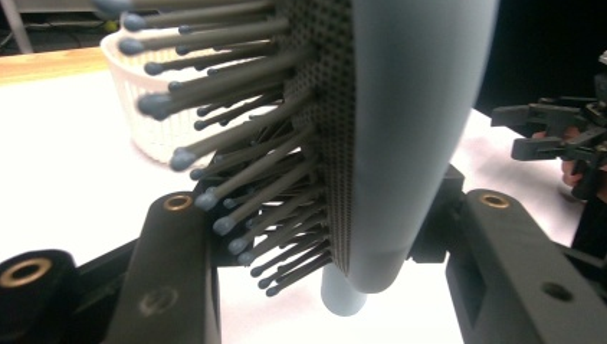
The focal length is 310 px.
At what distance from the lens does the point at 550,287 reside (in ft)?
0.18

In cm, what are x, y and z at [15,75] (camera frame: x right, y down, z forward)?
(-33.1, -11.1, 35.3)

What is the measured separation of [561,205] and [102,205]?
1.659 feet

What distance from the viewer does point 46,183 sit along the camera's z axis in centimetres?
24.4

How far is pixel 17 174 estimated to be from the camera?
9.61 inches

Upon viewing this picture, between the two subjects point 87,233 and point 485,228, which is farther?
point 87,233

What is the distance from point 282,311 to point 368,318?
6.5 centimetres

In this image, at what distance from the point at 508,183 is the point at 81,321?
0.46 metres

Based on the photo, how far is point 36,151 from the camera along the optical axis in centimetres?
26.4

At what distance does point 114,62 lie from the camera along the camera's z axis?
8.77 inches

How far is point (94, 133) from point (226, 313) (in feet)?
0.71

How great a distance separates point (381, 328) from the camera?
226 millimetres

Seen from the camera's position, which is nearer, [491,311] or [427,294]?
[491,311]

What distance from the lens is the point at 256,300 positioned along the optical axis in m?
0.22

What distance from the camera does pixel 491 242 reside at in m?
0.07

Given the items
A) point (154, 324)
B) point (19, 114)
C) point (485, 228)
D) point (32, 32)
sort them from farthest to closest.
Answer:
point (32, 32) > point (19, 114) > point (485, 228) > point (154, 324)

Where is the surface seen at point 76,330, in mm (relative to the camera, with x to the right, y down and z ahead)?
(-45, 31, 61)

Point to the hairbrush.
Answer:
[400,143]
